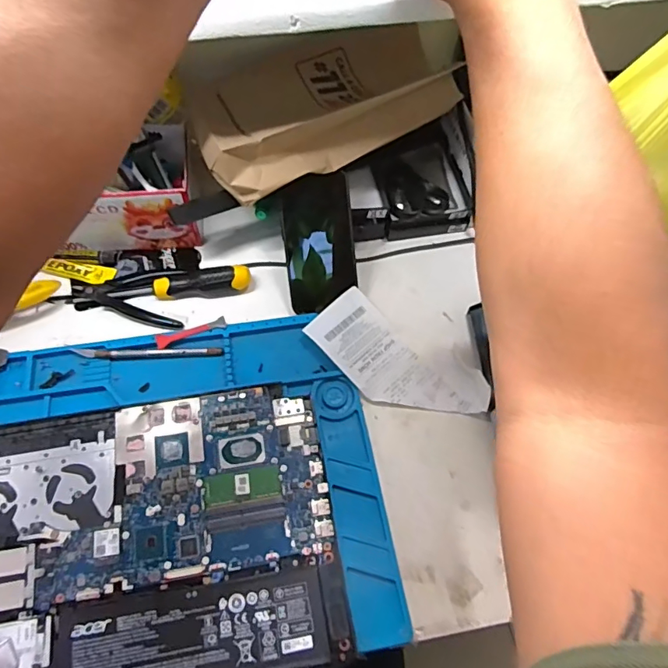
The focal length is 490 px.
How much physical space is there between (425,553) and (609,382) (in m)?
0.28

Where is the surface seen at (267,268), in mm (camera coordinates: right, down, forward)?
(-77, -73, 553)

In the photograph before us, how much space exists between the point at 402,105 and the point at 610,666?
482 millimetres

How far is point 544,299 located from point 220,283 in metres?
0.37

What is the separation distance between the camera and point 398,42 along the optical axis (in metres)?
0.53

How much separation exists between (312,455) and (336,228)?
0.24m

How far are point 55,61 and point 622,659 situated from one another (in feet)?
0.98

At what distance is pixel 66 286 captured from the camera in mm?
541

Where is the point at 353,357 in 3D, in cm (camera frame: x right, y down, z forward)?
(2.0, 2.6, 50.7)

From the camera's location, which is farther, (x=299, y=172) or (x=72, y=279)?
(x=72, y=279)

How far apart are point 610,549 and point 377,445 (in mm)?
302

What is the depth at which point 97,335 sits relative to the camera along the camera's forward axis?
520mm

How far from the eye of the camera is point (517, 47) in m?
0.26

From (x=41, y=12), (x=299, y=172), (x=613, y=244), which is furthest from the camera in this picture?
(x=299, y=172)

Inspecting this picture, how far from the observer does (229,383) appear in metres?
0.49

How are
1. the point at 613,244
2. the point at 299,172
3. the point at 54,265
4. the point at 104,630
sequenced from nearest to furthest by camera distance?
the point at 613,244, the point at 104,630, the point at 299,172, the point at 54,265

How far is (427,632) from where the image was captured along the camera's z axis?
15.88 inches

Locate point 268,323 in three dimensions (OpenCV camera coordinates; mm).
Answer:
(-72, -11, 522)

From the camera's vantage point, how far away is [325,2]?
1.136ft

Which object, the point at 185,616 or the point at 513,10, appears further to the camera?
the point at 185,616

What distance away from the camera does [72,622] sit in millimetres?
380

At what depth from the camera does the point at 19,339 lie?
0.51 meters

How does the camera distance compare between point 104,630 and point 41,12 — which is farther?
point 104,630
